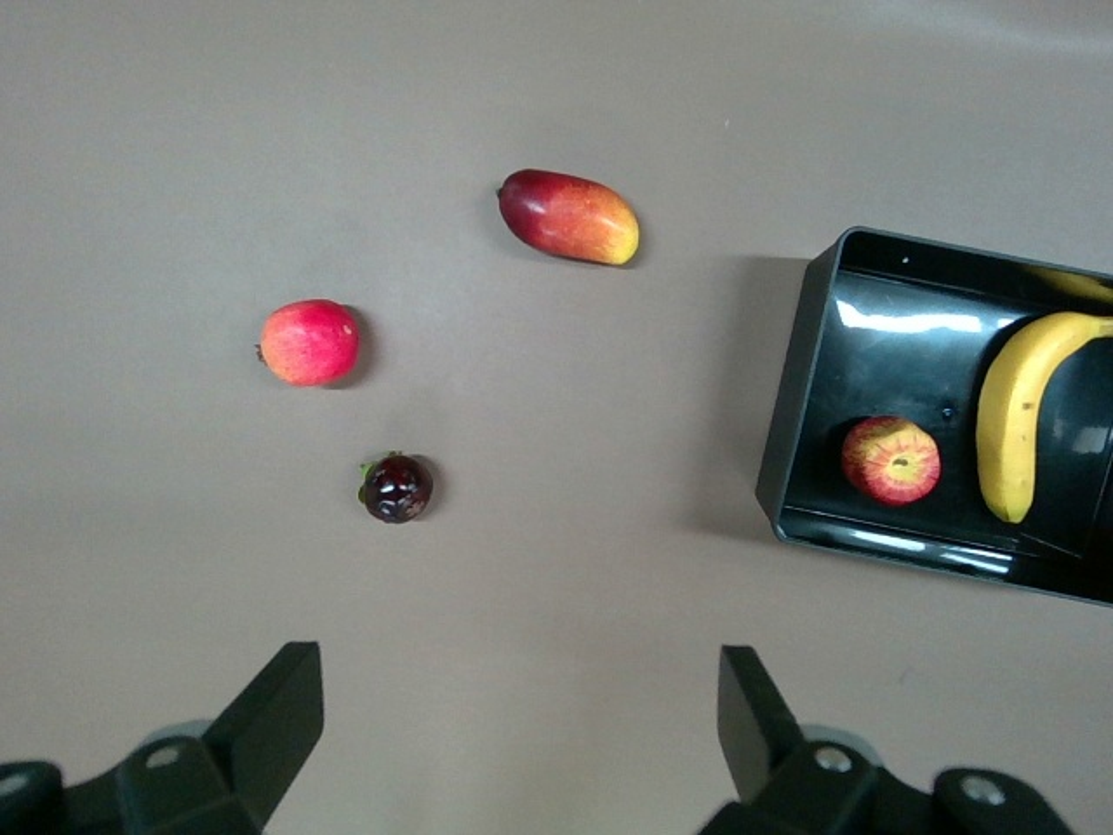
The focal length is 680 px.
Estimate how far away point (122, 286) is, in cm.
61.9
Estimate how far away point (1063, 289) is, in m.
0.535
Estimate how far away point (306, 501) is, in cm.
63.6
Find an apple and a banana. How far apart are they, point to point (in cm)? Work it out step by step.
Apple: pixel (891, 463), depth ≈ 54.2 cm
Banana: pixel (1019, 420), depth ≈ 55.7 cm
Gap in the image plane ≈ 12.1 cm
Depth gap = 55.7 - 54.2 = 1.5 cm
Straight-line distance = √(gap in the image plane² + depth gap²) = √(12.1² + 1.5²) = 12.2 cm
